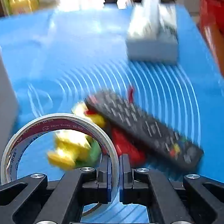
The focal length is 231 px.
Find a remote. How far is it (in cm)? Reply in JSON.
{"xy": [144, 130], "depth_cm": 27.4}
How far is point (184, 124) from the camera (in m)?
0.315
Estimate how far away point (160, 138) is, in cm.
26.9
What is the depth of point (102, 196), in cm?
9.3
